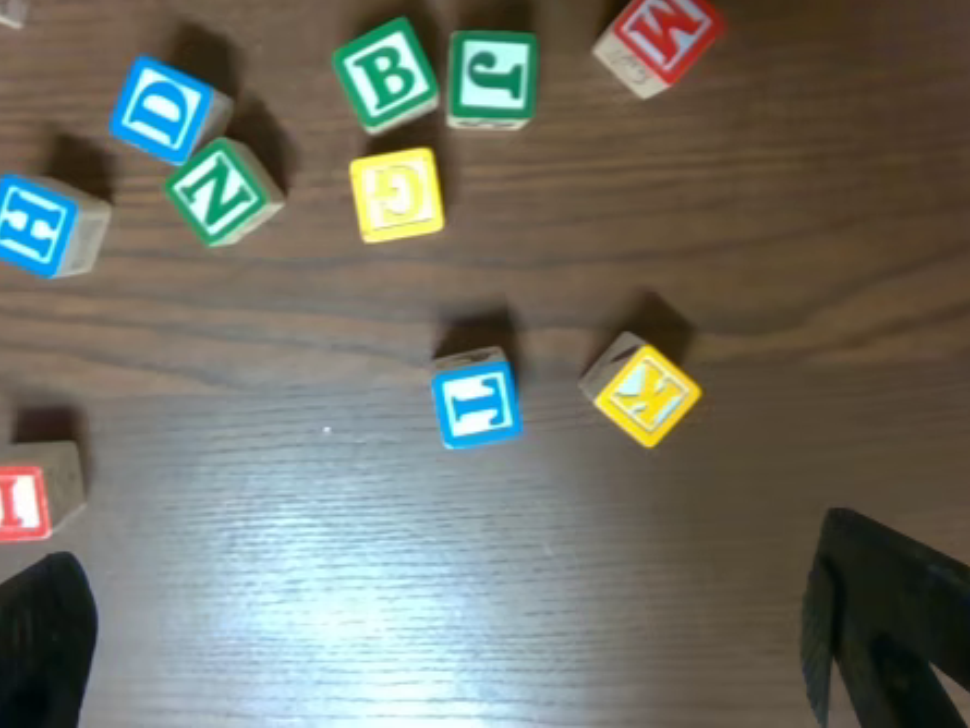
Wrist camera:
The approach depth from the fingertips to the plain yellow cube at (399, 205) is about 0.18 m.
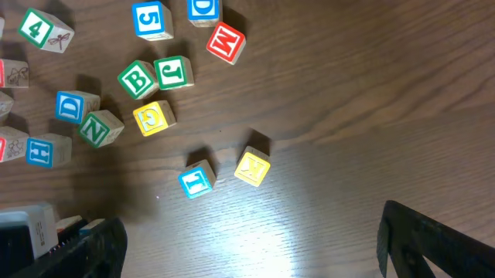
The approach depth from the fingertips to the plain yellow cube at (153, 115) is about 0.18 m.
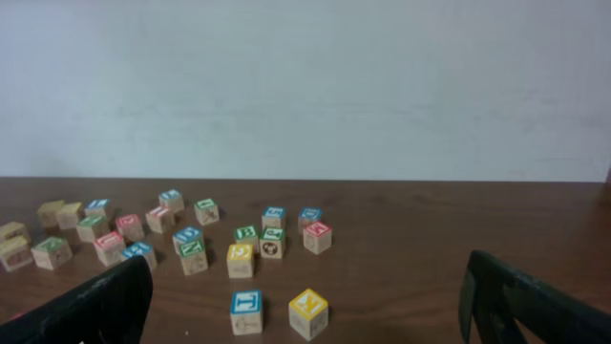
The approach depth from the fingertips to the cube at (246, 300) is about 0.16 m.
